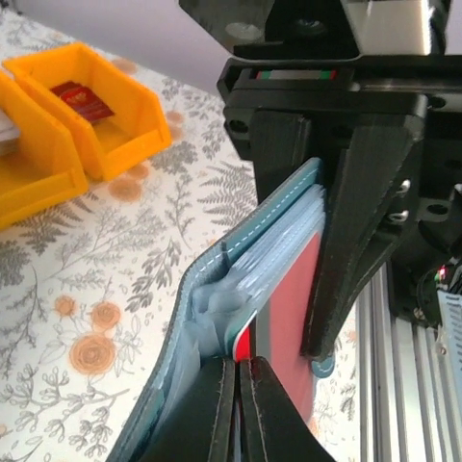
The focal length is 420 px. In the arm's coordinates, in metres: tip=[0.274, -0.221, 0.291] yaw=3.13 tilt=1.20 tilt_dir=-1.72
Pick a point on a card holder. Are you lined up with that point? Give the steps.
Card holder: at (176, 371)
Spot straight below the gripper: below the image
Offset right in the image: about -0.016 m
Offset up in the image: about -0.004 m
Image right, in the arm's axes = (cos(yaw), sin(yaw)) = (cos(3.13), sin(3.13)) = (-1.000, 0.012)
Image up, in the arm's axes = (-sin(yaw), cos(yaw)) = (-0.012, -1.000)
Move = offset right * image right + offset up * image up = -0.016 * (-1.000, 0.012) + (-0.004) * (-0.012, -1.000) = (0.016, 0.004) m
New position = tip + move = (0.274, -0.221) + (0.016, 0.004) = (0.290, -0.217) m
Distance to move = sqrt(0.016^2 + 0.004^2) = 0.016 m
Lined up (within 0.02 m)? 0.016 < 0.02, so yes
